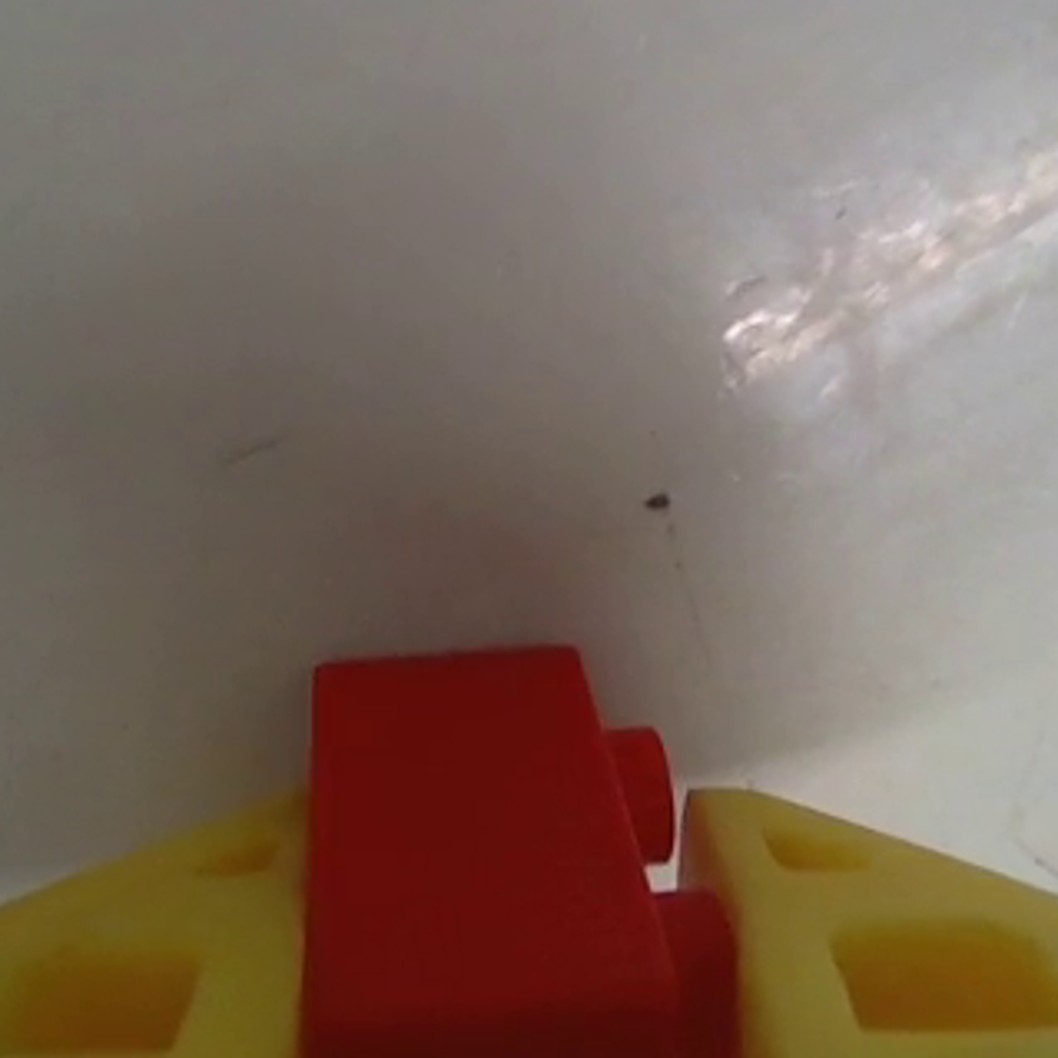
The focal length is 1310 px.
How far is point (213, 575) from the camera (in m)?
0.091
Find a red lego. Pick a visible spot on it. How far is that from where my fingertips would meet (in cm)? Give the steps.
Where the fingertips would meet: pixel (527, 858), depth ≈ 9.4 cm
Red lego: pixel (509, 996), depth ≈ 6.6 cm
Forward = object depth - fingertip depth = 6.6 - 9.4 = -2.8 cm
Right of the fingertips ≈ -0.1 cm
Down from the fingertips ≈ -0.3 cm
Distance = sqrt(forward^2 + right^2 + down^2) = sqrt((-2.8)^2 + (-0.1)^2 + (-0.3)^2) = 2.8 cm
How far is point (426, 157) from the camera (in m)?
0.082
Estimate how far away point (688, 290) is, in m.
0.088
